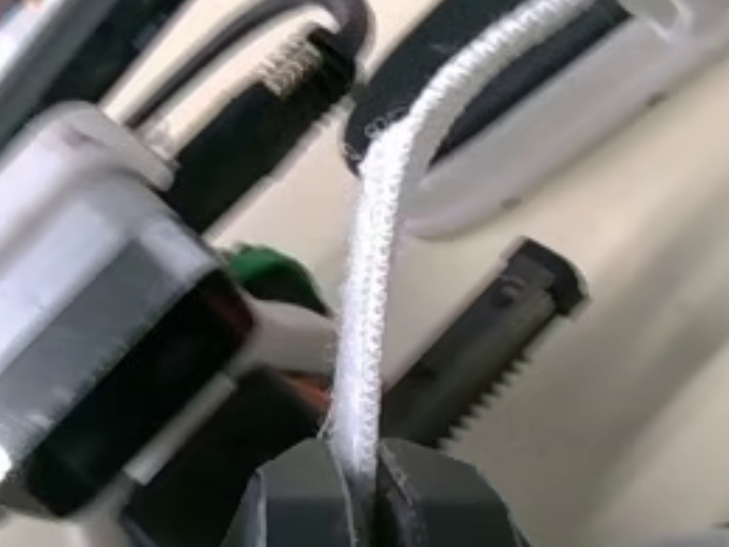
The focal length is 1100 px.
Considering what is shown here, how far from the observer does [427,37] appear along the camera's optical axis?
0.327 metres

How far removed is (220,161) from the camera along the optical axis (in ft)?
0.500

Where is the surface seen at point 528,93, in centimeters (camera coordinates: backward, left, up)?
(-28.4, -4.0, 4.4)

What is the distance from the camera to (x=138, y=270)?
0.422 ft

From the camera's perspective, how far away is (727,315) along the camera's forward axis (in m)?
0.221

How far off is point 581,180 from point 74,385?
181mm

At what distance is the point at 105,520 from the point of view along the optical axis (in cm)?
16.5

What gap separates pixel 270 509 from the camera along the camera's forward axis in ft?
0.256

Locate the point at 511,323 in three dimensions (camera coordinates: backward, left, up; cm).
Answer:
(-17.1, -2.2, -0.8)

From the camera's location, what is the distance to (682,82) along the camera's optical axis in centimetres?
27.6

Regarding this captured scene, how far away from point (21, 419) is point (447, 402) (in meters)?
0.068

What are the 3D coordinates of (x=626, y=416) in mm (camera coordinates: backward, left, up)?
(-222, -52, -29)

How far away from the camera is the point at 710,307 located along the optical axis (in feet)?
0.738

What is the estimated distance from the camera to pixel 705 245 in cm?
23.8
